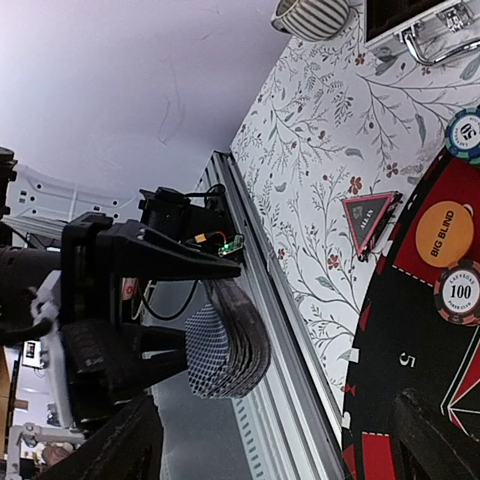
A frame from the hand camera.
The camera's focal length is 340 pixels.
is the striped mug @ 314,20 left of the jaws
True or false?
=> False.
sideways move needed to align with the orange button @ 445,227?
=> Right 12.4 centimetres.
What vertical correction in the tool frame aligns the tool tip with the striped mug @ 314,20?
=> Up 18.1 centimetres.
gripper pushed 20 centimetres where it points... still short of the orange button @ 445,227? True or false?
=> False.
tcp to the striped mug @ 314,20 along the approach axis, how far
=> 39.5 centimetres.
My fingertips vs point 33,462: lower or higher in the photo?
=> Higher.
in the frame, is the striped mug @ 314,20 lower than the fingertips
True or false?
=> False.
